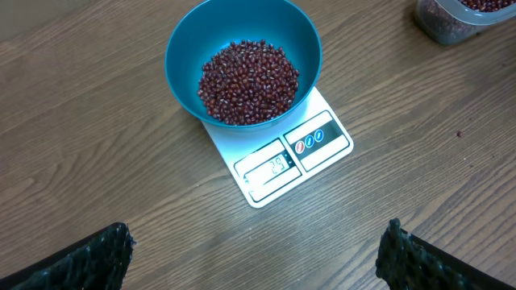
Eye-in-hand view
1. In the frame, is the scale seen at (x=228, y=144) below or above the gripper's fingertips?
In the frame, the scale seen at (x=228, y=144) is above the gripper's fingertips.
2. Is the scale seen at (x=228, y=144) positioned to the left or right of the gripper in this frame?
Left, as far as I can tell.
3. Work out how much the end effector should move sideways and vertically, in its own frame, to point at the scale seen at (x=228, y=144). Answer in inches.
Shift 2 inches left and 3 inches down.
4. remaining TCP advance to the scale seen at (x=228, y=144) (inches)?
9 inches along the approach axis.
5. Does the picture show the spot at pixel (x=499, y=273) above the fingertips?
No.
